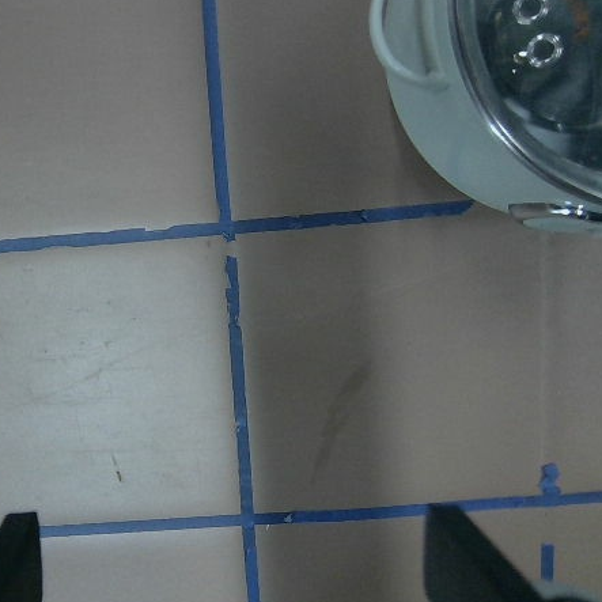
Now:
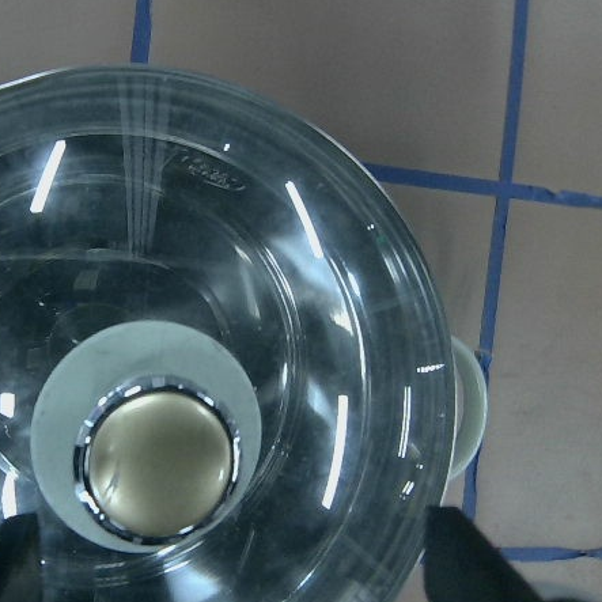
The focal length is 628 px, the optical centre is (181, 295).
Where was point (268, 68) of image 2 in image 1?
out of view
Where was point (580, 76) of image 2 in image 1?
out of view
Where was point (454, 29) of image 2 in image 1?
out of view
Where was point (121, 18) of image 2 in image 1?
out of view
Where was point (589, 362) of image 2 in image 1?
out of view
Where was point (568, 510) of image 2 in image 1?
out of view
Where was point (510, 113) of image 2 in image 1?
out of view
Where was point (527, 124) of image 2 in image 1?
out of view
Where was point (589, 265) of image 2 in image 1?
out of view
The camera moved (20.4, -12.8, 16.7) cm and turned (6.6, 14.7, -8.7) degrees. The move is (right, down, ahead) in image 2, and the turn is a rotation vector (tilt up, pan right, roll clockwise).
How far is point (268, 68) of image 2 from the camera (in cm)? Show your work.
In image 1: out of view, so can't triangulate
Estimated depth ≈ 36.4 cm
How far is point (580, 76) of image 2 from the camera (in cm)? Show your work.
In image 1: out of view, so can't triangulate
Estimated depth ≈ 40.6 cm
